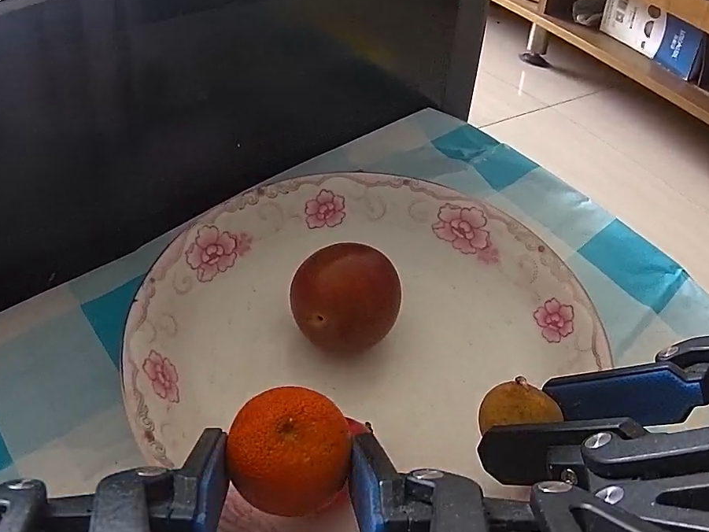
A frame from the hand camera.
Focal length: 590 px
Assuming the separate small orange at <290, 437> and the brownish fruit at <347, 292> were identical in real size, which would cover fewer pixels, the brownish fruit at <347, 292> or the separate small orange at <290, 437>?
the brownish fruit
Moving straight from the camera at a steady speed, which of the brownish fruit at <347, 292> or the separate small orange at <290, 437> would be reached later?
the brownish fruit
